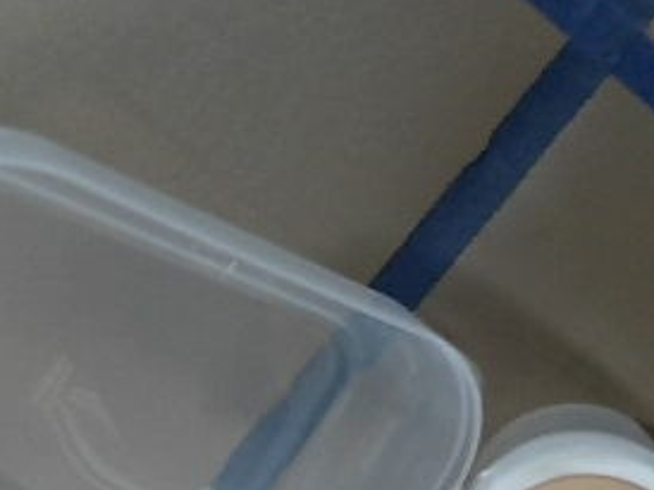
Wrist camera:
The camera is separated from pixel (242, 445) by 22.5 cm.
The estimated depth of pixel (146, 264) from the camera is 22.5 cm.
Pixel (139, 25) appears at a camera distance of 22.3 cm.
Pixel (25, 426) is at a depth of 23.1 cm.
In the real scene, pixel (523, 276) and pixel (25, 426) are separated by 10.4 cm, point to point.
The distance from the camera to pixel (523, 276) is 21.4 cm.
